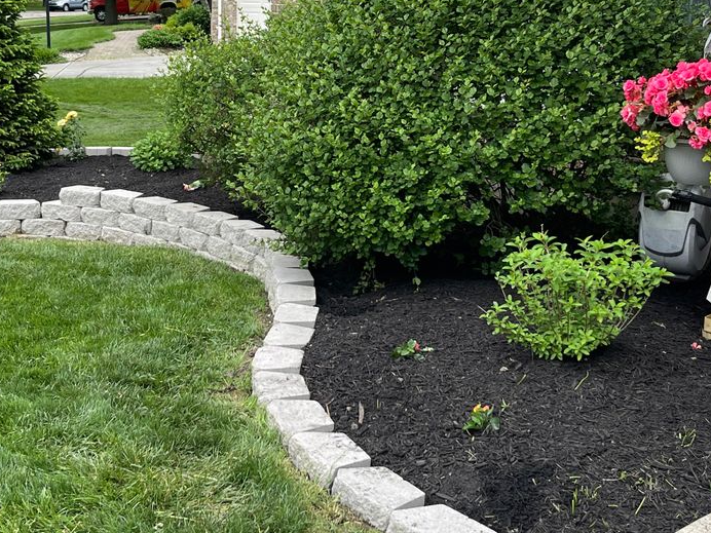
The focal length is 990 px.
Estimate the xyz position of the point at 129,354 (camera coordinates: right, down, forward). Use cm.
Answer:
(-100, 39, 440)

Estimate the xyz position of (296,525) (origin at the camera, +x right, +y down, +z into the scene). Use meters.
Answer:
(-0.18, 0.76, 2.99)

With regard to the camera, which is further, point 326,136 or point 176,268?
point 176,268

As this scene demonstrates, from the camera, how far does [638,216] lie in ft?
17.4

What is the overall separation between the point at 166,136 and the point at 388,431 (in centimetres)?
486

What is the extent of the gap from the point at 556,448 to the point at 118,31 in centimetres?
3024

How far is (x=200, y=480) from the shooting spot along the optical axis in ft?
10.7

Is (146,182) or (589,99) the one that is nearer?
(589,99)

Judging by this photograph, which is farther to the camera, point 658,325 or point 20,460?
point 658,325

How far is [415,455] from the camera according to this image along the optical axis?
133 inches

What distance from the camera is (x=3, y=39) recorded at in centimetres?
768

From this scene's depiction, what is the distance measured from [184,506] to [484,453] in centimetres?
99

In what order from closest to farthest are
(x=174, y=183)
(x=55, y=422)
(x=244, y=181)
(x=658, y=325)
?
(x=55, y=422)
(x=658, y=325)
(x=244, y=181)
(x=174, y=183)

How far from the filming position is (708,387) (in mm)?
3725

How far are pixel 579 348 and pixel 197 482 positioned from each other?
4.89 ft

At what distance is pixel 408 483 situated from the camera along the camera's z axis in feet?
10.4

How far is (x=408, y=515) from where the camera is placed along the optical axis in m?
2.97

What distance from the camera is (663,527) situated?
9.63 feet

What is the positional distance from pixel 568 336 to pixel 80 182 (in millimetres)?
4760

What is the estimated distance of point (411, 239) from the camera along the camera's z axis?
457 cm

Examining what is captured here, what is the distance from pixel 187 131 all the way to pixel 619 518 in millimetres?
4657

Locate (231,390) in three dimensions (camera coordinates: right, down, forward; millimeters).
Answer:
(-515, 513, 4136)

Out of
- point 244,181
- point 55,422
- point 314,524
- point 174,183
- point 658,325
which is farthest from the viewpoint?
point 174,183
